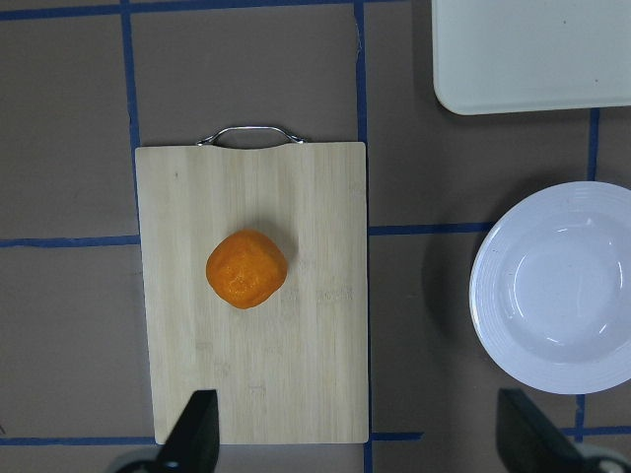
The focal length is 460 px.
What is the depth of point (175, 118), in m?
0.488
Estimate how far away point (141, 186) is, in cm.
48.9
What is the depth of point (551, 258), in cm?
48.7
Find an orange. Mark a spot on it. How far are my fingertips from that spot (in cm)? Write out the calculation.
Where the fingertips would meet: pixel (353, 402), depth ≈ 16.0 cm
Orange: pixel (247, 269), depth ≈ 42.5 cm
Ahead = object depth - fingertip depth = 42.5 - 16.0 = 26.5 cm
Right of the fingertips ≈ -7.8 cm
Down from the fingertips ≈ -2.8 cm
Total distance = √(ahead² + right² + down²) = √(26.5² + (-7.8)² + (-2.8)²) = 27.8 cm
